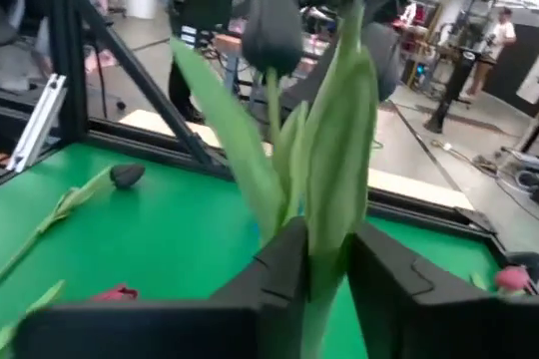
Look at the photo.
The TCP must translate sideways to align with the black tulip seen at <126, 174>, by nine inches left.
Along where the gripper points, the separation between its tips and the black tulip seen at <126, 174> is thirteen inches.
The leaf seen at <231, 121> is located two inches from the end effector's fingertips.
